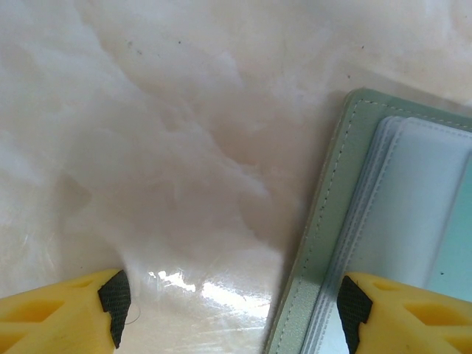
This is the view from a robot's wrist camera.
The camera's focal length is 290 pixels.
### Would the horizontal pixel coordinate of the centre be larger than that of the teal credit card near (451, 276)?
(1) no
(2) yes
1

### If a grasp were aimed at the exact centre of this view, on which side of the gripper would the teal credit card near (451, 276) be, left or right?
(1) right
(2) left
1

